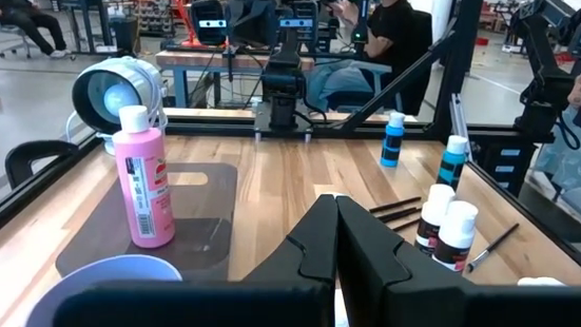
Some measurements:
the spot at (x=476, y=35) depth (from camera): 26.8 inches
the spot at (x=483, y=56) depth (from camera): 200.0 inches
the spot at (x=169, y=246) depth (from camera): 16.6 inches
the spot at (x=484, y=167) depth (from camera): 31.7 inches
the spot at (x=441, y=217) depth (from camera): 14.6 inches
the purple cup at (x=116, y=269) depth (from camera): 8.6 inches
depth order the spot at (x=379, y=59) vs the spot at (x=178, y=238) - farther: The spot at (x=379, y=59)
